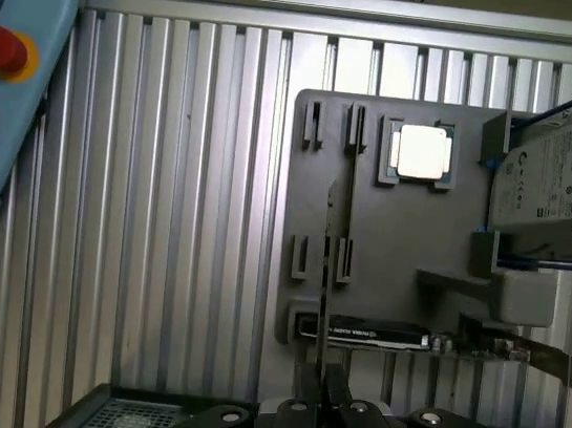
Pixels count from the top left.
Q: gripper aperture needed for the square silver processor chip located at (419, 147)? Answer in centimetres. Answer in JSON.
A: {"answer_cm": 5.0}
